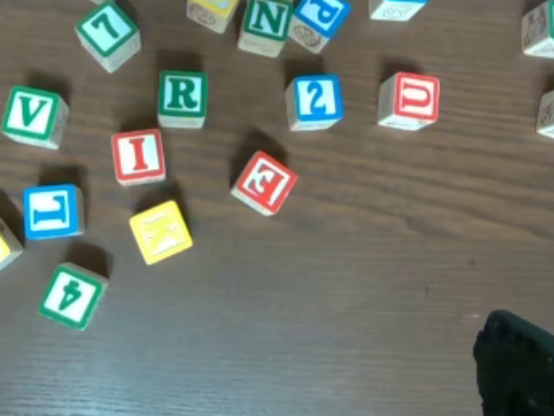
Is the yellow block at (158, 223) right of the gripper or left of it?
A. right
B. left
B. left
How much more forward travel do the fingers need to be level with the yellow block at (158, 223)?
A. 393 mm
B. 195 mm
B. 195 mm
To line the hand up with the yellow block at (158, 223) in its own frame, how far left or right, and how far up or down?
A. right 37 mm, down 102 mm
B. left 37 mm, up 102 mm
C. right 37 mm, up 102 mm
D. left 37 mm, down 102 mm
D. left 37 mm, down 102 mm
